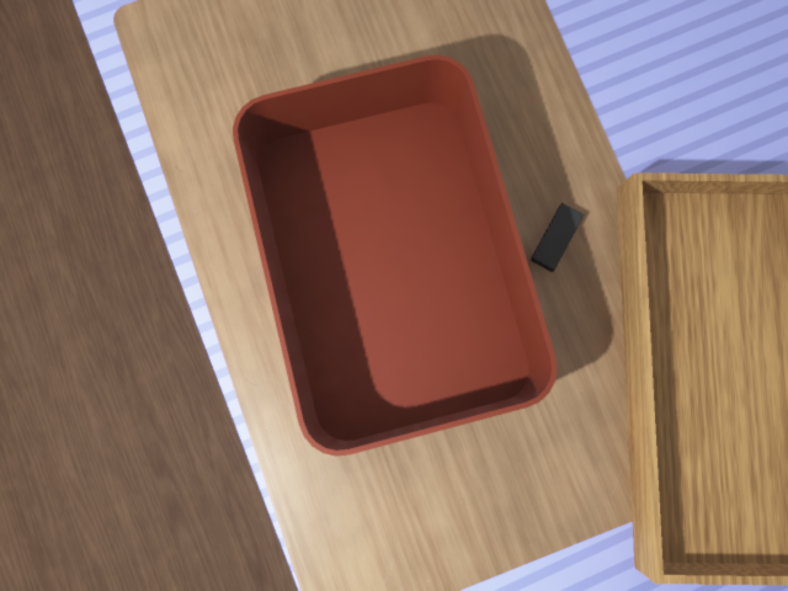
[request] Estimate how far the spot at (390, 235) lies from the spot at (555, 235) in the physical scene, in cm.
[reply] 15
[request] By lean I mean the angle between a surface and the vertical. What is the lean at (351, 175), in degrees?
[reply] 90
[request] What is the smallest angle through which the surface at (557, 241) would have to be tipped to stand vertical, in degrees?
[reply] 90
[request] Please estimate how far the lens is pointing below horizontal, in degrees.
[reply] 81
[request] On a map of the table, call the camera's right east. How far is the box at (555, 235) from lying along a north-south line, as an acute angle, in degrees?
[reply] 29
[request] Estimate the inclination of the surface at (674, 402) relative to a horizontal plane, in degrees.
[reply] 0
